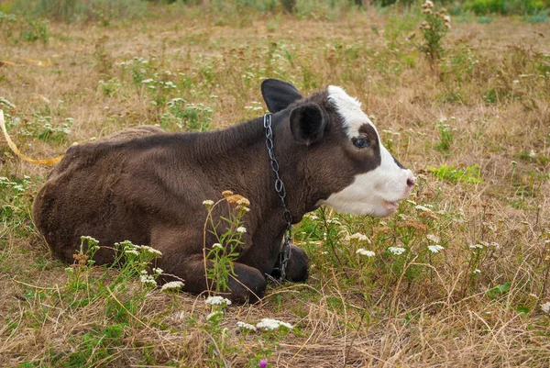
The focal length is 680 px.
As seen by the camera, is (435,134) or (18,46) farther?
(18,46)

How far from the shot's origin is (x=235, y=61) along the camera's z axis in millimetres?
11219

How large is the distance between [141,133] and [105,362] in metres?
2.91

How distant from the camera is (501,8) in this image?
88.7ft

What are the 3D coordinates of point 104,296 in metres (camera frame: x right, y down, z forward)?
(-1.04, 0.69, 4.16)

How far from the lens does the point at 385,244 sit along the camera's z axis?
18.0 ft

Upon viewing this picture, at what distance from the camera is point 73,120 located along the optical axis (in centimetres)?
842

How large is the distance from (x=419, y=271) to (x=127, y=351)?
7.17 feet

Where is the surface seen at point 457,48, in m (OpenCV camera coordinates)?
(3.47, -2.57, 12.93)

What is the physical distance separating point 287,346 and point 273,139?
167cm

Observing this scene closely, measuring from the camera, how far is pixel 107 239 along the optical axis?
515 cm

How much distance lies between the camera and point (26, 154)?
7.62m

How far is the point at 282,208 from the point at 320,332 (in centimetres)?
113

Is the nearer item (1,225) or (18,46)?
(1,225)

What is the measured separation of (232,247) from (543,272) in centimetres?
238

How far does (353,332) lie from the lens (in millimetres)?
4254

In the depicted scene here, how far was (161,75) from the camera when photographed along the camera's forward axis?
1110 cm

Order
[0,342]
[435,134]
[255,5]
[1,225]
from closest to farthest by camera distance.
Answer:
[0,342] → [1,225] → [435,134] → [255,5]

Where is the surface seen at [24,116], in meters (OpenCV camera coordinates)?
(-3.24, -0.88, 8.82)

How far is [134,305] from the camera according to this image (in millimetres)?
4074

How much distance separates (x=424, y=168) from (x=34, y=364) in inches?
198

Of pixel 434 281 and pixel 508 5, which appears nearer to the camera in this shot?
pixel 434 281

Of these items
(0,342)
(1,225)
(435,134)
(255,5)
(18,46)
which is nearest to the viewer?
(0,342)
